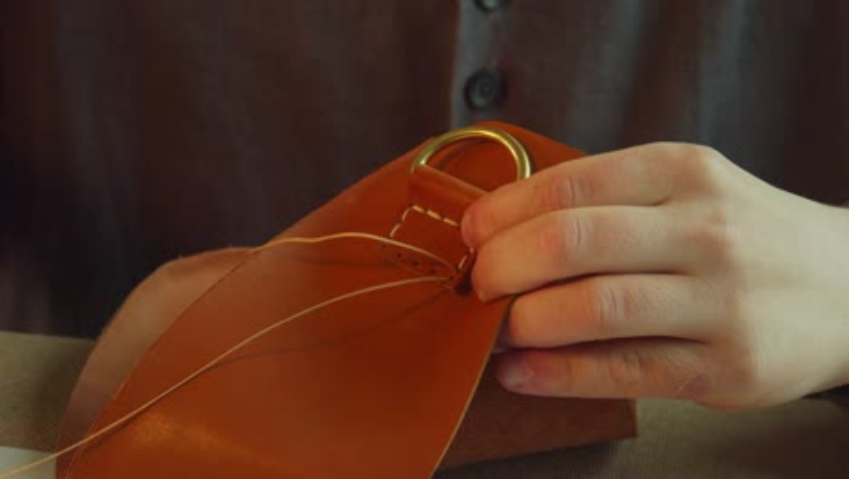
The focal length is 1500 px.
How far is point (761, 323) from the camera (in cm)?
48.2
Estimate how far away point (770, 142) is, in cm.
71.8
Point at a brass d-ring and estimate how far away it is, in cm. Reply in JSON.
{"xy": [485, 135], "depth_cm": 53.4}
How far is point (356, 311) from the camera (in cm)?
52.4
